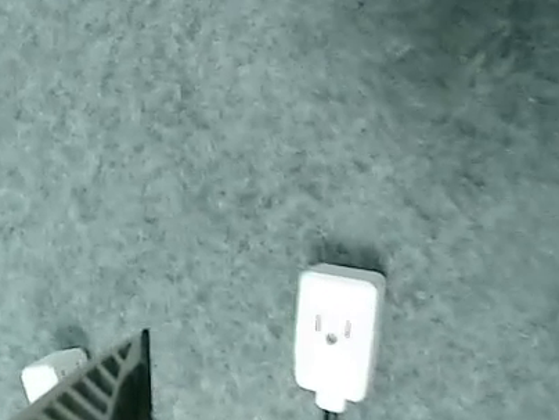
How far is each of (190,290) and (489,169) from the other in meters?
0.139

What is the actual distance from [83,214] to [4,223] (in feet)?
0.185

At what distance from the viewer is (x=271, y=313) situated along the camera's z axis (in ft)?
0.905

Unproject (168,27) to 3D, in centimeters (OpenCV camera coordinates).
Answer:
(-5.1, -8.3, 28.6)

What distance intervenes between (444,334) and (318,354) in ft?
0.161

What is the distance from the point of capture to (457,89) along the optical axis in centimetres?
24.2

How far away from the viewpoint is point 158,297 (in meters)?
0.298

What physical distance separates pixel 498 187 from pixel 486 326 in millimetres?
52

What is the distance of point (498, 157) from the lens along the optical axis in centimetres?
23.8

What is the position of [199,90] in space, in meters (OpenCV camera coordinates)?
(-0.036, -0.054, 0.282)

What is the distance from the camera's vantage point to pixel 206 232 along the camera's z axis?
28.5 centimetres

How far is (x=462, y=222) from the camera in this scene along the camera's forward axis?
9.60 inches

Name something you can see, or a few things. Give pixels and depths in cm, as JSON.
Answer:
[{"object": "white oblong face-up socket", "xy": [338, 331], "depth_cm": 24.4}]

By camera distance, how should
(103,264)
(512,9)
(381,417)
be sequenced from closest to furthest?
1. (512,9)
2. (381,417)
3. (103,264)

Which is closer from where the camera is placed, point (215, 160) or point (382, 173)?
point (382, 173)

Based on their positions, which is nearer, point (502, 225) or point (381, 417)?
point (502, 225)

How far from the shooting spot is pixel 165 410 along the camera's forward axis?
30.1 cm

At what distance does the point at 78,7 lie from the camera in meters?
0.304
